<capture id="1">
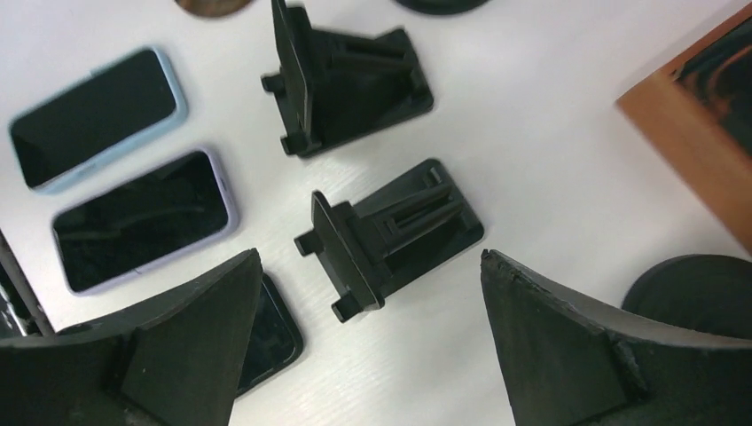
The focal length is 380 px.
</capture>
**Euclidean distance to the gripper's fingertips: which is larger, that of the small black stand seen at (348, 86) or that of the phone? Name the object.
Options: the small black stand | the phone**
the phone

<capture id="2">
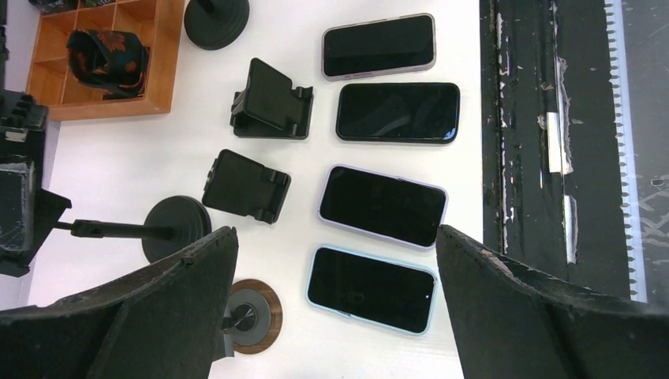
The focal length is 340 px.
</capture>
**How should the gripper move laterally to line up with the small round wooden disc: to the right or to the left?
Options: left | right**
left

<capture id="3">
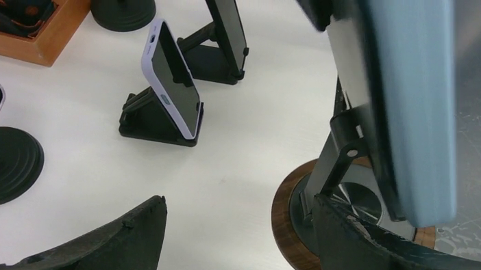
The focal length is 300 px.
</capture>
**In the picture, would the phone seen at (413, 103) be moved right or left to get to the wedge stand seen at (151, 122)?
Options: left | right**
left

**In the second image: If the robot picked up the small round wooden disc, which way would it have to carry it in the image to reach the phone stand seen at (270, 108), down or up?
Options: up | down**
up

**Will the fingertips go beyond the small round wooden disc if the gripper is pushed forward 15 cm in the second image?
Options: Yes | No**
Yes

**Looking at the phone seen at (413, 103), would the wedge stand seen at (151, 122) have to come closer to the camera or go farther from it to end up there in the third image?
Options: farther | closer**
closer

